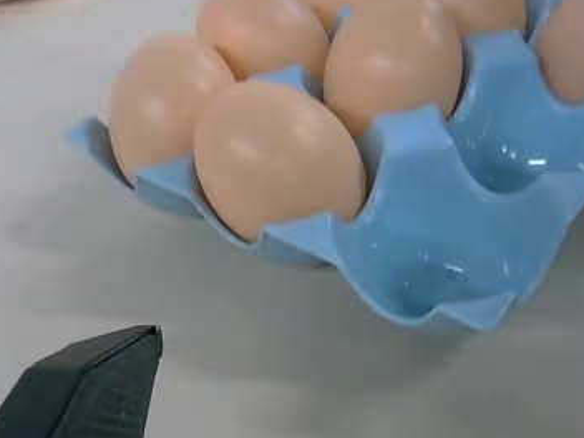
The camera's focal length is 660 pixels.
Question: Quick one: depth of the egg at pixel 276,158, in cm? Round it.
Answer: About 15 centimeters

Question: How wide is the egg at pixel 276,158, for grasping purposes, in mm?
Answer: About 38 millimeters

